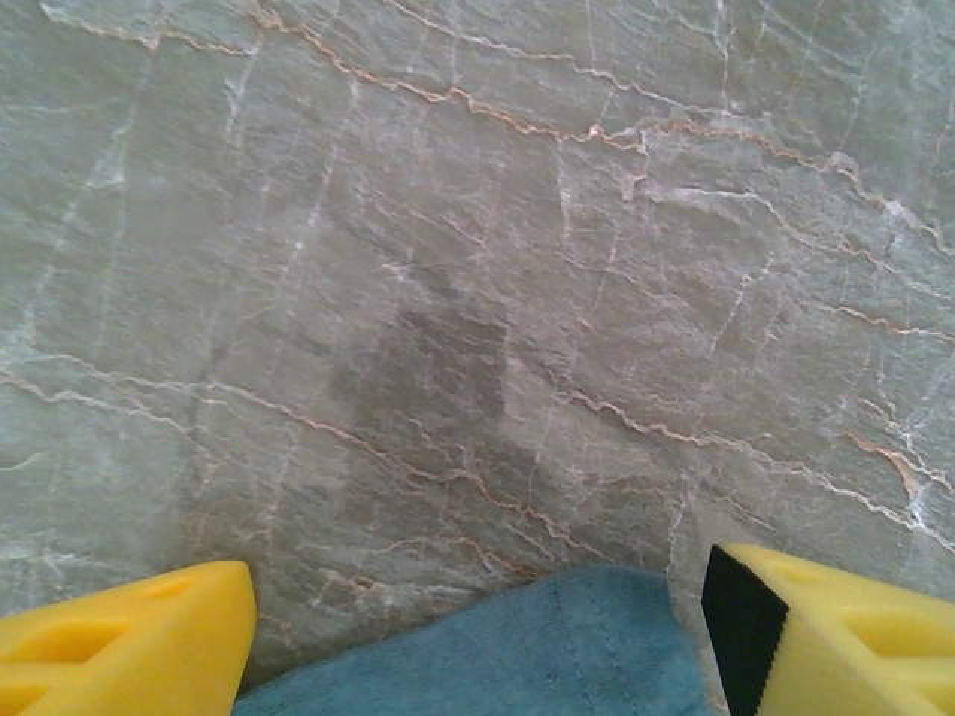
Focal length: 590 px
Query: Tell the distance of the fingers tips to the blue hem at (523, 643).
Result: 2 cm
